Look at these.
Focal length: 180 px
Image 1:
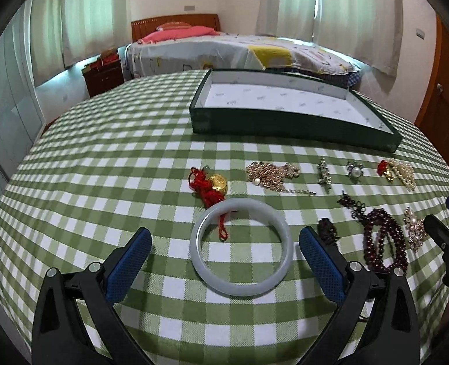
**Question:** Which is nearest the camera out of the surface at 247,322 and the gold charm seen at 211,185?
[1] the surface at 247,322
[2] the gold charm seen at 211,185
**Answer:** 1

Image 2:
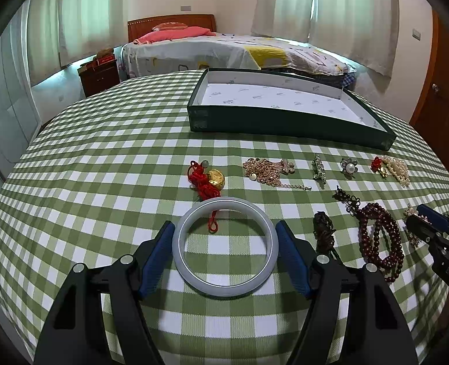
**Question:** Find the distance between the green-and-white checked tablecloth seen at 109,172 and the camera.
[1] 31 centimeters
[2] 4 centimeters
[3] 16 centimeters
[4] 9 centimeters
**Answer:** 3

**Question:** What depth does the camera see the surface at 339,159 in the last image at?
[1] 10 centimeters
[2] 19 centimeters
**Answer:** 2

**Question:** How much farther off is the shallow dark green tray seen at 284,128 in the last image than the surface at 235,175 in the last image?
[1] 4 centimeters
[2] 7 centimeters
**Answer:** 1

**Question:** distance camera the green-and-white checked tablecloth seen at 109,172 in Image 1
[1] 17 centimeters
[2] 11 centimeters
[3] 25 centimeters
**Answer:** 1

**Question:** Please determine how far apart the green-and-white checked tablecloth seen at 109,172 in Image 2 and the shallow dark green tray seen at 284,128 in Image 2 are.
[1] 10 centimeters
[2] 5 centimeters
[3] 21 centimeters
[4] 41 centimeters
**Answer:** 3

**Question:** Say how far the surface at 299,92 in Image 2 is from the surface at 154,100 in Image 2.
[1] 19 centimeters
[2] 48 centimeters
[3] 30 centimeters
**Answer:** 3

